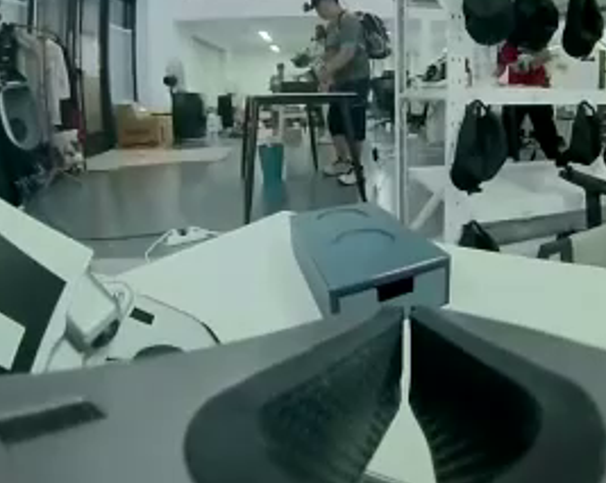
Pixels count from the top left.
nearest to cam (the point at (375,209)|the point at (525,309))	the point at (525,309)
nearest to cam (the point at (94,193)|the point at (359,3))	the point at (94,193)
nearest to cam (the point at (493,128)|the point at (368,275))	the point at (368,275)
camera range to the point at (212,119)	660.6 centimetres
